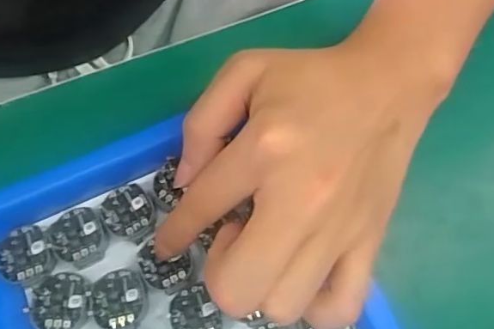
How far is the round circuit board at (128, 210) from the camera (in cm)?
25.9
